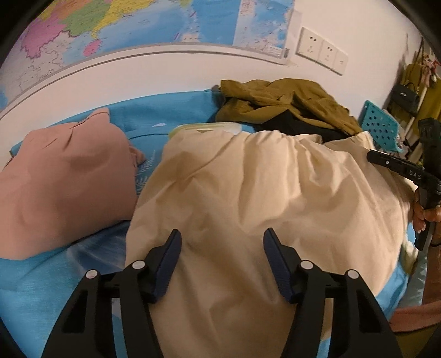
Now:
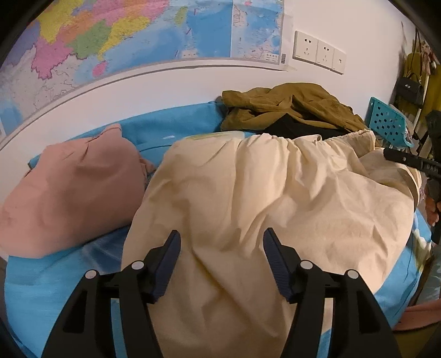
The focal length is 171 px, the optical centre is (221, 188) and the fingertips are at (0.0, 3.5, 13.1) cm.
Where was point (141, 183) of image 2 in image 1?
[132, 175]
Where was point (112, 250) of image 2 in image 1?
[100, 253]
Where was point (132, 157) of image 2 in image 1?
[121, 145]
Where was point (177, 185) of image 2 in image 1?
[179, 181]
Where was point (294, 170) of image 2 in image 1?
[306, 170]
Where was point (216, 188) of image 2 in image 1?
[223, 185]
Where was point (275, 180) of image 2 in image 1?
[288, 180]
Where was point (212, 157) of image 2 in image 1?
[219, 153]
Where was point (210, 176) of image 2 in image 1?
[216, 173]
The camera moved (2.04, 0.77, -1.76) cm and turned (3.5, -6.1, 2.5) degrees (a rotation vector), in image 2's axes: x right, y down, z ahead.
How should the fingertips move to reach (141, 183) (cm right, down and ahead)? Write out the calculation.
Match in image 1: (132, 175)
Lens distortion: too large to triangulate
Depth ≈ 20.1 cm
Right of the camera ≈ -10.1 cm
Down from the camera ≈ -0.7 cm
From the fingertips = (right, down, depth) − fingertips = (-10.1, -0.7, 20.1) − (0.0, 3.5, 13.1) = (-10.1, -4.2, 7.0) cm
Between the fingers? no
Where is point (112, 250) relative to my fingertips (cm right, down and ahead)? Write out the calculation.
Match in image 1: (100, 253)
Lens distortion: too large to triangulate
Depth ≈ 16.1 cm
Right of the camera ≈ -12.7 cm
Down from the camera ≈ 7.3 cm
From the fingertips = (right, down, depth) − fingertips = (-12.7, 7.3, 16.1) − (0.0, 3.5, 13.1) = (-12.7, 3.8, 3.0) cm
Between the fingers? no
